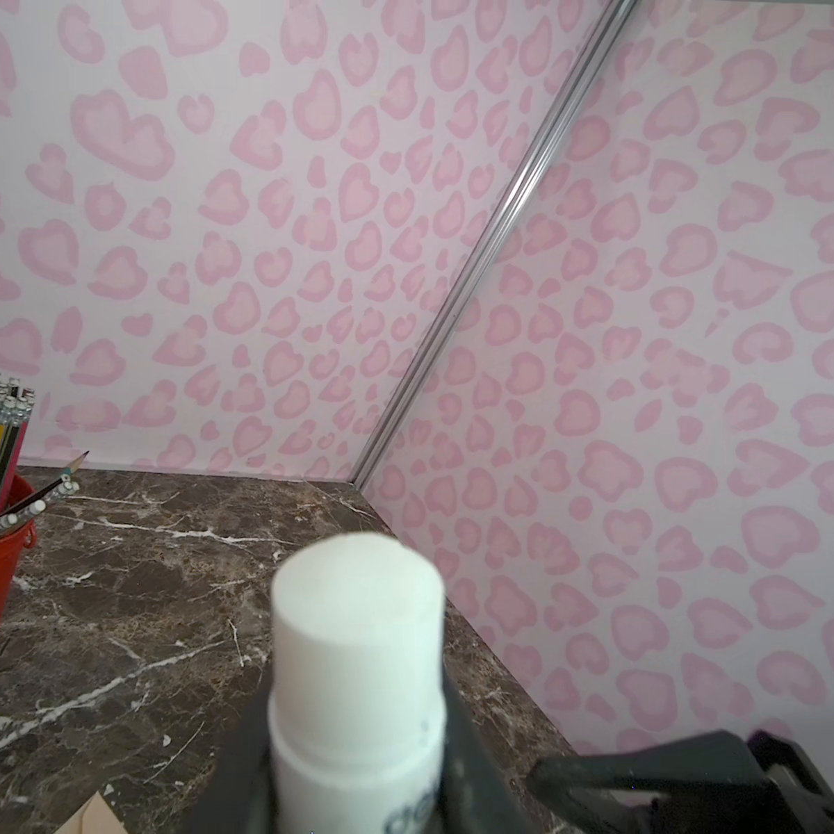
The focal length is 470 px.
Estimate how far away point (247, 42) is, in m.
0.514
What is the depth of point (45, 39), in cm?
42.1
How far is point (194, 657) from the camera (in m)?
0.458
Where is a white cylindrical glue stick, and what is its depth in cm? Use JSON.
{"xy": [358, 592], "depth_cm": 6.1}
